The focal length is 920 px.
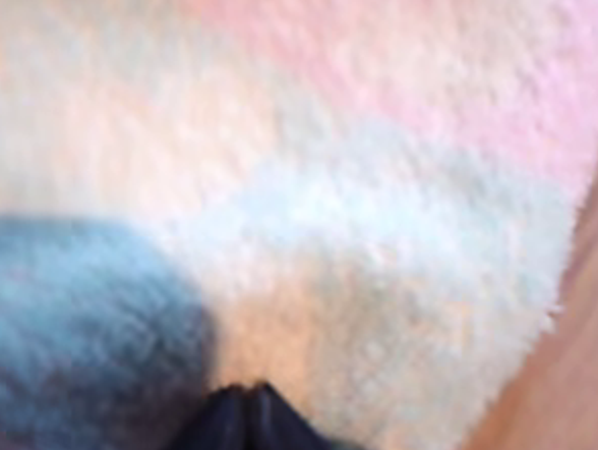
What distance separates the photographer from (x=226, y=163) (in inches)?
5.44

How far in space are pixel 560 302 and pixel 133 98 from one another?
0.078 m

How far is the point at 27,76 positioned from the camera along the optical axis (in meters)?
0.135

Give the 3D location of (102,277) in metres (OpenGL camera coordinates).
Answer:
(-0.028, -0.007, -0.128)

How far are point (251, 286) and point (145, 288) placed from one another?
15mm

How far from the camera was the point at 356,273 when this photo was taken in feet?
0.451

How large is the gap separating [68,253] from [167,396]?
0.081 ft

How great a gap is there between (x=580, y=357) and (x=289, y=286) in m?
0.053

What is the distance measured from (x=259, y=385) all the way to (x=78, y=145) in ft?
0.144

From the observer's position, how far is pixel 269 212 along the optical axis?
13.7 centimetres

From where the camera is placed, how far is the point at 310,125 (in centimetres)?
14.4

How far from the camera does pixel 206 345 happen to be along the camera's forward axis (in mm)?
128

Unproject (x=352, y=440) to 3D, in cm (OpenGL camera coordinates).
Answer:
(0.8, -3.1, -13.2)

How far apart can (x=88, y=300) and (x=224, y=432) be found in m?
0.028

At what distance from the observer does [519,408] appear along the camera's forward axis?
149mm

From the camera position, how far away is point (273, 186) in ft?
0.456

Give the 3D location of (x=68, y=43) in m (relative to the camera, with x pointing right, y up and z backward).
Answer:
(-0.035, 0.028, -0.137)

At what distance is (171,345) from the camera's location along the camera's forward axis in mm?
126
